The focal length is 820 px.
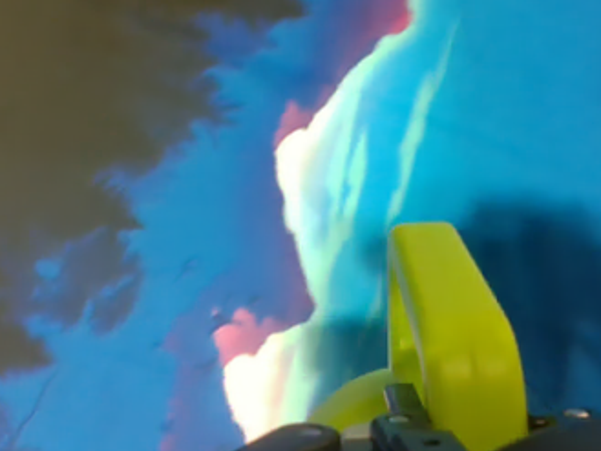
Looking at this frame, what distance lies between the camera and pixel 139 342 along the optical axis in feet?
1.736

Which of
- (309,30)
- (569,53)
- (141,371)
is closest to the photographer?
(141,371)

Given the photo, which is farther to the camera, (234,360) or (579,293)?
(579,293)

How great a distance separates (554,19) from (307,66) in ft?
0.641

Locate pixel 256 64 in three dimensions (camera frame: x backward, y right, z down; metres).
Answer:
(-0.566, -0.030, -0.111)

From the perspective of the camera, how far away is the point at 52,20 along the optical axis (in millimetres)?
544

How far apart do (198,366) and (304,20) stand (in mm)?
247

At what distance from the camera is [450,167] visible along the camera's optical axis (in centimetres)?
58.6

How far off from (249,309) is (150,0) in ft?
0.716

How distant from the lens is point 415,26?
0.593 m

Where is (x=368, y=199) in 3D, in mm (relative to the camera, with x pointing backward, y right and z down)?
(-570, 47, -18)

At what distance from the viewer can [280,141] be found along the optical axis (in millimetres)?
562

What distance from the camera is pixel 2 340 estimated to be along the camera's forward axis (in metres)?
0.514

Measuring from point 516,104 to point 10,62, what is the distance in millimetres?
352

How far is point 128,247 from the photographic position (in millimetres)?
535

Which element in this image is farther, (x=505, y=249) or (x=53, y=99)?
(x=505, y=249)

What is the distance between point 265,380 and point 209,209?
0.119 m

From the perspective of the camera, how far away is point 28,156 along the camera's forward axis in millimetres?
530

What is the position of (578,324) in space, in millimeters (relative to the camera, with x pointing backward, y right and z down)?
(-592, 200, 71)

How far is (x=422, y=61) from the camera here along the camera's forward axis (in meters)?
0.591

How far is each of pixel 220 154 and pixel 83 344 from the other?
0.493 ft

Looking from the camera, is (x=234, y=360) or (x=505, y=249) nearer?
(x=234, y=360)

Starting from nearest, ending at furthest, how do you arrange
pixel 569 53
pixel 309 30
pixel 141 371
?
1. pixel 141 371
2. pixel 309 30
3. pixel 569 53
